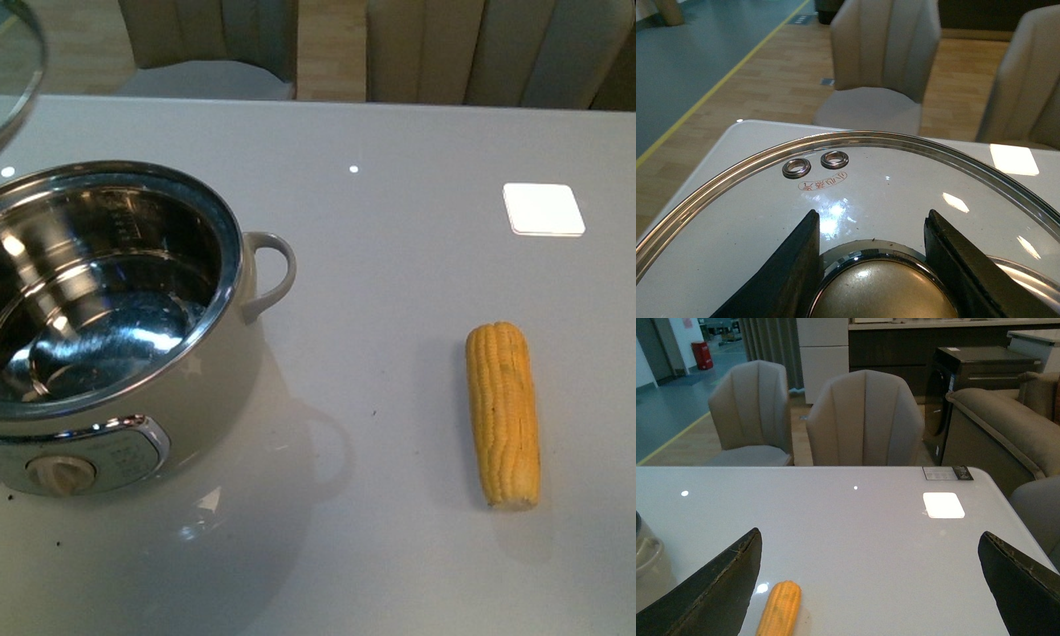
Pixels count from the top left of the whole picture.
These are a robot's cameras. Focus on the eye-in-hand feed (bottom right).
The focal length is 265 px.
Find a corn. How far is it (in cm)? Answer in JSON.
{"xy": [779, 618], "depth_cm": 36.8}
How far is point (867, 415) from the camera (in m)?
1.016
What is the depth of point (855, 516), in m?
0.642
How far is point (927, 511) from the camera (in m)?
0.657
